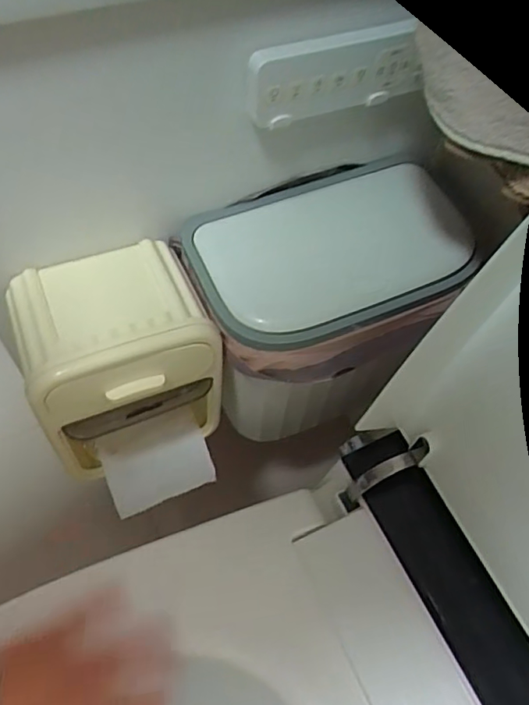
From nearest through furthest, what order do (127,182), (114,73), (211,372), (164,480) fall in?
(114,73) < (127,182) < (211,372) < (164,480)

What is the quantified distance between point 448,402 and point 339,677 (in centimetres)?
23.9

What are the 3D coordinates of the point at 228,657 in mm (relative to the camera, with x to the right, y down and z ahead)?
(-27, 232, 428)

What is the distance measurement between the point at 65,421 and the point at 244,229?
0.235m

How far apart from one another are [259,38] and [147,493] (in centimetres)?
42.4

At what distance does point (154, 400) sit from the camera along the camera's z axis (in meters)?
0.500

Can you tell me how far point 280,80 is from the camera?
0.433 metres

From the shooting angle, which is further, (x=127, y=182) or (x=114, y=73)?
(x=127, y=182)

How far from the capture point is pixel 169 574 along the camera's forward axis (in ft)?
1.443

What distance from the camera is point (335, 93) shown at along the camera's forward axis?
460 millimetres

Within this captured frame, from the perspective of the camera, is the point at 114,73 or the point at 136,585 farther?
the point at 136,585

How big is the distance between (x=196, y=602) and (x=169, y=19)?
1.376 ft

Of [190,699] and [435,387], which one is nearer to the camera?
[435,387]

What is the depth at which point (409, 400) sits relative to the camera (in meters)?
0.473

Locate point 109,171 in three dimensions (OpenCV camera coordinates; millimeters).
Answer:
(-122, -143, 442)

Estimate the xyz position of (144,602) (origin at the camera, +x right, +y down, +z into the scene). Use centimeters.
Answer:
(-8.9, 18.6, 41.7)

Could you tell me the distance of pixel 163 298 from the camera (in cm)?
47.2

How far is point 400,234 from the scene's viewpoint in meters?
0.504

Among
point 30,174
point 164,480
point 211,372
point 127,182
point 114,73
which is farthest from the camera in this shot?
point 164,480

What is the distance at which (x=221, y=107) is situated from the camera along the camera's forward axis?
43.6 cm

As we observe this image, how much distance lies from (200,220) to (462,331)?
0.259 meters

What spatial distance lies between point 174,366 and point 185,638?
21.0cm

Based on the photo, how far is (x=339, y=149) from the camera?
1.733ft
